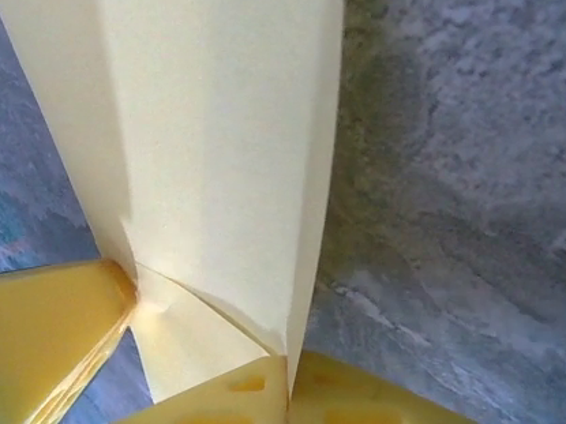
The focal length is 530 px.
Estimate the distance that separates the spot at x=446, y=281 and the spot at x=494, y=311. (in inches) Leave out the unit.
Answer:
0.3
distance camera the paper located at x=199, y=56
(in inches) Leave out the unit.
Answer:
3.2
Estimate how far the spot at x=190, y=82 lies from the paper located at x=199, y=56 in the physical scene. (in inches) Leave out the unit.
Answer:
0.2
Roughly how much farther back than the spot at x=446, y=281 is the spot at x=55, y=38 in inches? Leave out the unit.
Answer:
1.7
Give the depth of the spot at x=190, y=82 relative to the camera. (in inches) Leave out the unit.
Answer:
3.4
From where the camera stands, is the spot at x=281, y=295 or the spot at x=490, y=282 closer?
Answer:
spot at x=490, y=282
